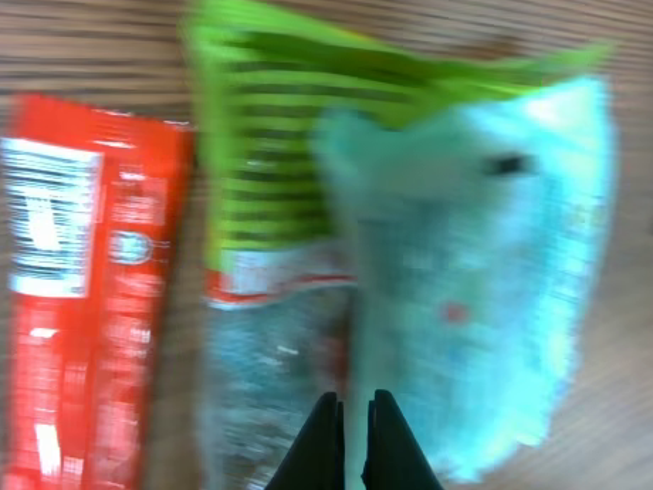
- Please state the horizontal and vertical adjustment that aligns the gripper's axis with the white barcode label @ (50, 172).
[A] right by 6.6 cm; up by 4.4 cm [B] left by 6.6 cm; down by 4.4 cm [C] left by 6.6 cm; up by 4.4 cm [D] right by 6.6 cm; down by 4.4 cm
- C
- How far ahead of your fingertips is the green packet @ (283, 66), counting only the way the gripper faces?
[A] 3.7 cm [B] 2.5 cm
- A
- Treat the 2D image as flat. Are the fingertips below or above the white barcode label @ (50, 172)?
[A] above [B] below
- B
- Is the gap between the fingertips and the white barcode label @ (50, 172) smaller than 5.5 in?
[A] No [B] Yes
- B
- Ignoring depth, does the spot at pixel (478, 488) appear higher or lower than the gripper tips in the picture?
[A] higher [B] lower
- B
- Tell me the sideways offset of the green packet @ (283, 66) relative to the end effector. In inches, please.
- left by 0.6 in
